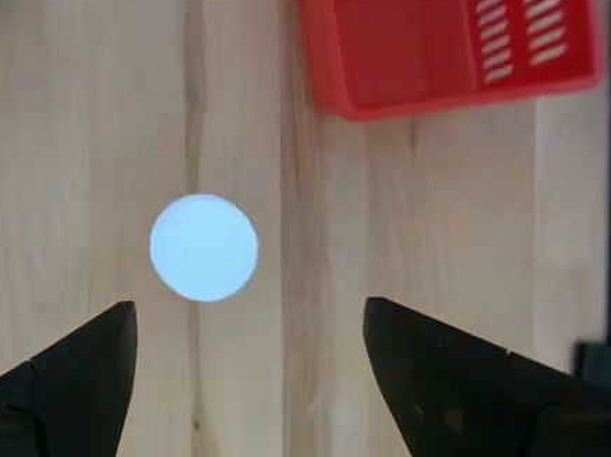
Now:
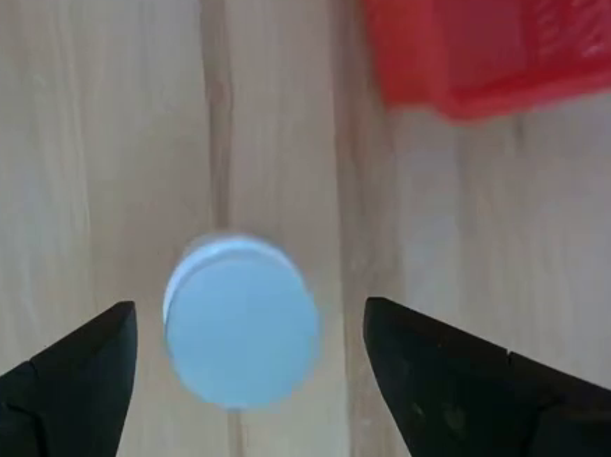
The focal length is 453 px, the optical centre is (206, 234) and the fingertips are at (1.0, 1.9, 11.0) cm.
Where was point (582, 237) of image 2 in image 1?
[458, 227]
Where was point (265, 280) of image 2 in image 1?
[227, 227]
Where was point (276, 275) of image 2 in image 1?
[234, 223]
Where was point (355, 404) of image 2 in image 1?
[288, 343]
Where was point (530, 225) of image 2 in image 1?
[421, 214]
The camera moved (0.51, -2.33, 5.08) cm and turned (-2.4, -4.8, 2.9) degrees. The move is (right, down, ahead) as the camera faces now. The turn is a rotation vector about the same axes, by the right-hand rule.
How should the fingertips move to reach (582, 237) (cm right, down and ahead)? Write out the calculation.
Same point in image 1: (458, 227)
Lens distortion: small
With the camera's turn undone = (458, 227) rotated by (2.4, 4.8, -2.9) degrees = (510, 193)
Parallax in x = 510 − 582 = -72 px
Pixels from centre = 510 − 206 = 304 px
Depth = (focal length × move right − pixels from centre × move ahead) / parallax = (453 × 0.51 − 304 × 5.08) / (-72) = (231.03 − 1544.32) / (-72) = -1313.29 / (-72) = 18.2 cm
Right of the camera ≈ 15.3 cm
Down from the camera ≈ 0.1 cm
From the fingertips = (right, down, depth) − fingertips = (15.3, 0.1, 18.2) − (1.0, 1.9, 11.0) = (14.3, -1.8, 7.2) cm
Between the fingers? no
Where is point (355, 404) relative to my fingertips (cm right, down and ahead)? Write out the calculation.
Same point in image 1: (288, 343)
Lens distortion: small
With the camera's turn undone = (288, 343) rotated by (2.4, 4.8, -2.9) degrees = (332, 320)
Parallax in y = 320 − 404 = -84 px
Pixels from centre = 320 − 234 = 86 px
Depth = (focal length × move down − pixels from centre × move ahead) / parallax = (453 × (-2.33) − 86 × 5.08) / (-84) = (-1055.49 − 436.88) / (-84) = -1492.37 / (-84) = 17.8 cm
Right of the camera = (x − centre x) × depth / focal length = (355 − 206) × 17.8 / 453 = 5.9 cm
Down from the camera = (y − centre y) × depth / focal length = (404 − 234) × 17.8 / 453 = 6.7 cm
From the fingertips = (right, down, depth) − fingertips = (5.9, 6.7, 17.8) − (1.0, 1.9, 11.0) = (4.9, 4.8, 6.8) cm
Between the fingers? no
